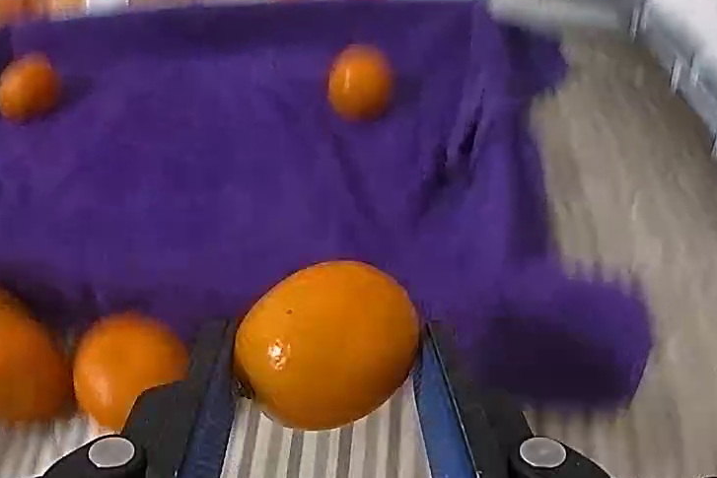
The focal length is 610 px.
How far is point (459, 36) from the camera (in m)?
0.307
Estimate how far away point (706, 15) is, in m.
0.242
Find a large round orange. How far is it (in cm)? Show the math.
Position in the image: (327, 341)
Edges: (254, 395), (405, 293)
Size in pixels = √((405 − 254)² + (395 − 293)²) = 182 px
Real size ≈ 3.3 cm
Distance = focal length × real size ÷ size in pixels = 610 × 3.3 ÷ 182 = 11.1 cm
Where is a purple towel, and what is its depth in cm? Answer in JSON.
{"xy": [191, 168], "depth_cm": 28.5}
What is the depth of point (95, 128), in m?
0.320
